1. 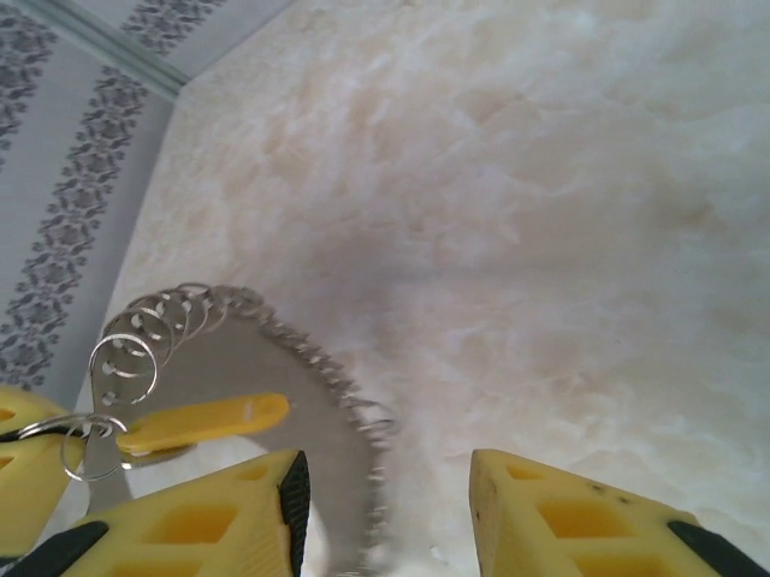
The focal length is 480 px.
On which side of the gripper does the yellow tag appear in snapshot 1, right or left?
left

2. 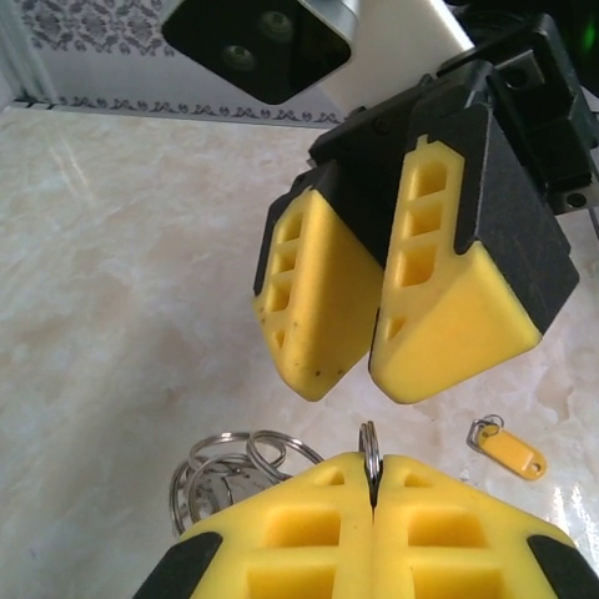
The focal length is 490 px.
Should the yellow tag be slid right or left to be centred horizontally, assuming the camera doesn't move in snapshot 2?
left

